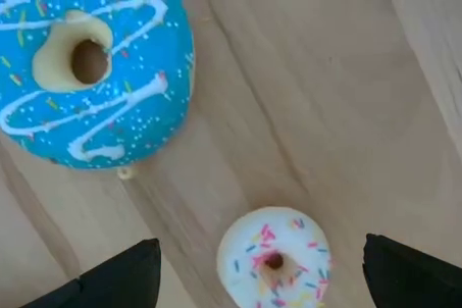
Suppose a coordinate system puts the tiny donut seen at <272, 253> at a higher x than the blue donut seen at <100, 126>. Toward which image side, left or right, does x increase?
right
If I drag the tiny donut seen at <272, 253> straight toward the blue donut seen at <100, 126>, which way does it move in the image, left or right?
left
